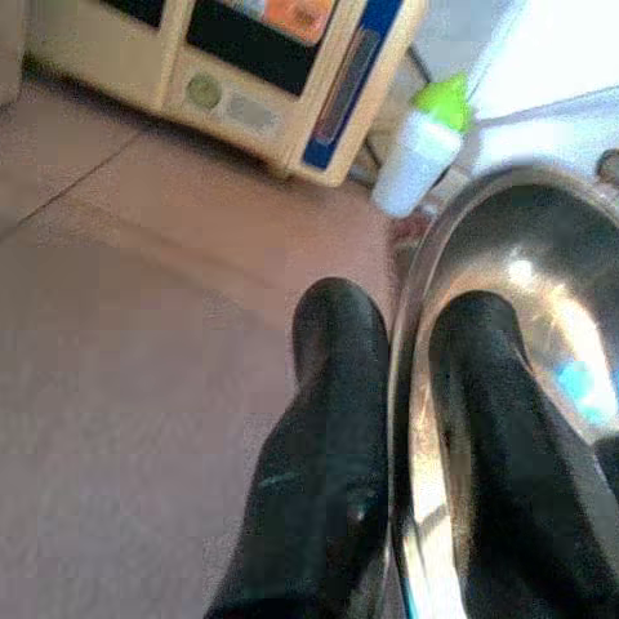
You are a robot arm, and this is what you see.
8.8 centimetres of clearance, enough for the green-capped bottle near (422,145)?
yes

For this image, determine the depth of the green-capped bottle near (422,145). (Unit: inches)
I'd estimate 15.3 inches.

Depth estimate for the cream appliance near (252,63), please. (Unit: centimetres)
Estimated at 30.0 centimetres.

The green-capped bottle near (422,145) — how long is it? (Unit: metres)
Around 0.117 metres, longest side.

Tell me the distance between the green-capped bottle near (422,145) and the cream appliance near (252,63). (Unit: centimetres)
That's roughly 14.1 centimetres.

